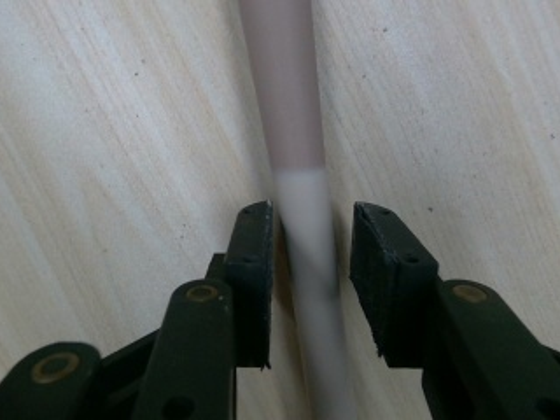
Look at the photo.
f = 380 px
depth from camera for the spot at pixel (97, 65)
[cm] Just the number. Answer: 10.9
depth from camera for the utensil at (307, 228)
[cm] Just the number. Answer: 8.8
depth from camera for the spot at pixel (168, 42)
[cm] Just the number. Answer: 10.9
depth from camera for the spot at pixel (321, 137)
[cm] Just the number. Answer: 9.8
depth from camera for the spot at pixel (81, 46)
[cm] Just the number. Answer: 10.9
